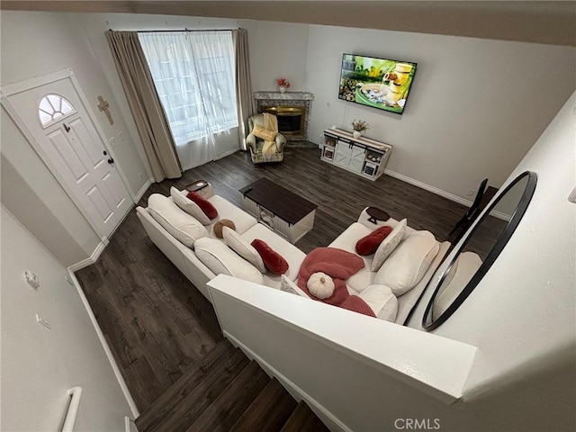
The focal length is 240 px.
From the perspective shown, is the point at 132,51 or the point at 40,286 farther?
the point at 132,51

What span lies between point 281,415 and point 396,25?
6.61ft

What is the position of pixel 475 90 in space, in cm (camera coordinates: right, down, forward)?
(252, -168, 321)

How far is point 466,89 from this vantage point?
3.27 meters

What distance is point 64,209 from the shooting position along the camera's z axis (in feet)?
8.47

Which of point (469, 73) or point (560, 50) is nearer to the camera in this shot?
point (560, 50)

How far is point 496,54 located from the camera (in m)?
2.93

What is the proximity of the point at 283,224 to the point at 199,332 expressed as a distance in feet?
4.99

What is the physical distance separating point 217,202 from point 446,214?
11.4 ft

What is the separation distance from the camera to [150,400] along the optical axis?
76.5 inches

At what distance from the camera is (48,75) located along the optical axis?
237 cm

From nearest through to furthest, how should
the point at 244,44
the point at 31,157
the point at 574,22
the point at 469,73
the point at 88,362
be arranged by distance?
the point at 574,22 < the point at 88,362 < the point at 31,157 < the point at 469,73 < the point at 244,44

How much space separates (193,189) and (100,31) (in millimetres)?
2182

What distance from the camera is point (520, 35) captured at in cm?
32

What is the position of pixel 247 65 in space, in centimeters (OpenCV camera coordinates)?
(-75, -278, 441)

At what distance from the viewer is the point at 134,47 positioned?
317cm

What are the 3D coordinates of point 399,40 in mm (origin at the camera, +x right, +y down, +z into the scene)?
(1643, -2601, 3533)

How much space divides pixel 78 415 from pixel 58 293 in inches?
48.6

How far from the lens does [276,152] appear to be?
15.5ft

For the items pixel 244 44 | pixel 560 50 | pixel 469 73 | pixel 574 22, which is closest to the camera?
pixel 574 22

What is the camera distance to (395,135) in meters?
4.16

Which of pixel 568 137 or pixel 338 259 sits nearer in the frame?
pixel 568 137

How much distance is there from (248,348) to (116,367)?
48.3 inches
